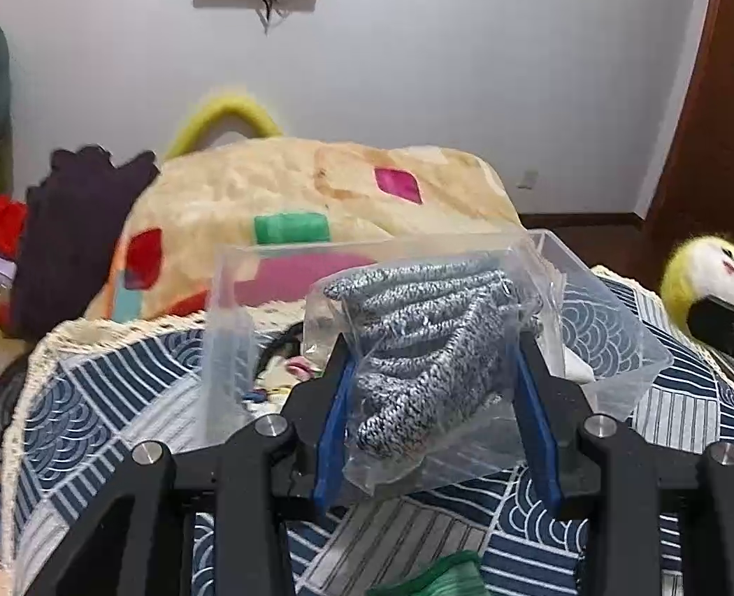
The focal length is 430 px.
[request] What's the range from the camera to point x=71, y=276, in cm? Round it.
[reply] 53 cm
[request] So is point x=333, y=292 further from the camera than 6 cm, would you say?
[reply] Yes
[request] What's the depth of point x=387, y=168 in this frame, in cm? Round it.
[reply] 79 cm
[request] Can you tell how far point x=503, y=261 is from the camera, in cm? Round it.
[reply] 13 cm
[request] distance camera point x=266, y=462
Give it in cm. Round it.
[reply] 8 cm
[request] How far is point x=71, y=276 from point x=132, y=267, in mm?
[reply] 107 mm
